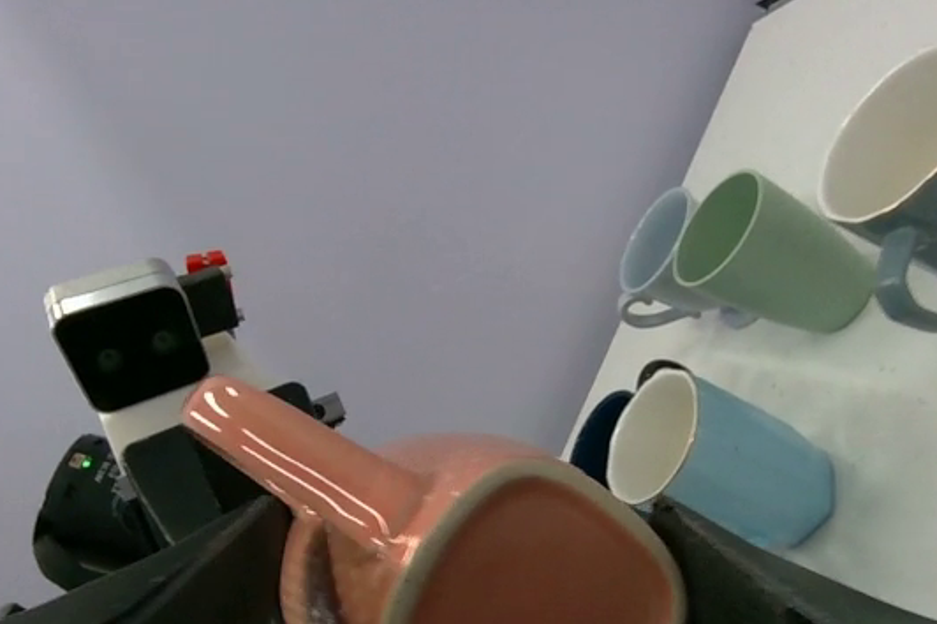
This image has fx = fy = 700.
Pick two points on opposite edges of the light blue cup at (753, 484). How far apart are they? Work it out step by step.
Actual size ≈ 12.8 cm
Opposite edges: (622, 418), (825, 520)
Apparent size = sqrt((825 - 622)^2 + (520 - 418)^2) = 227 px
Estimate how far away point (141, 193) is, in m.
0.676
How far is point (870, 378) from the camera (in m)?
0.406
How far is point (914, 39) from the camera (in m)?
0.480
